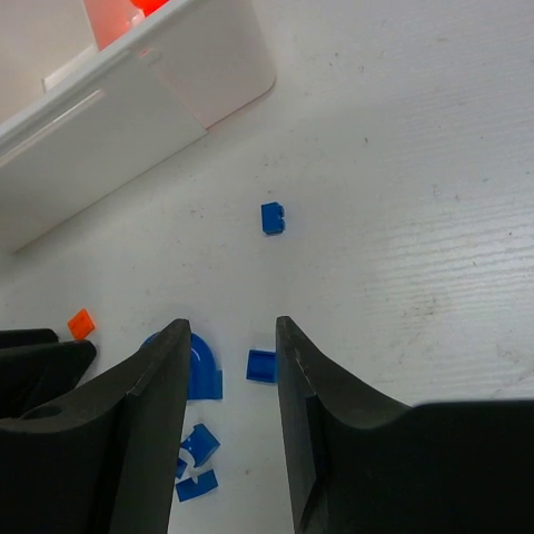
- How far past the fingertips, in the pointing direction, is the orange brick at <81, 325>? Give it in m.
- ~0.078 meters
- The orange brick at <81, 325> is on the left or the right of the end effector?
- Left
